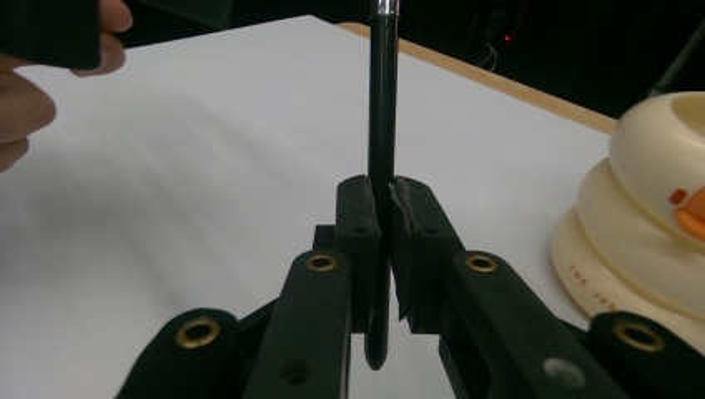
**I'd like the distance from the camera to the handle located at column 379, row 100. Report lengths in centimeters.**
It's 8.3 cm away.

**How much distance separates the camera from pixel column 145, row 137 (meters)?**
Looks like 0.280 m.

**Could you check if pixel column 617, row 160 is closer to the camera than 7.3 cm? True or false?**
False

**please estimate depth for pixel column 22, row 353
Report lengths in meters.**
I'd estimate 0.153 m.

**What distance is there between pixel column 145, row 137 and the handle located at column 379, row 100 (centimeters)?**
25.9 cm

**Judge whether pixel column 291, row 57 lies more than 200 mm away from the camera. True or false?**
True

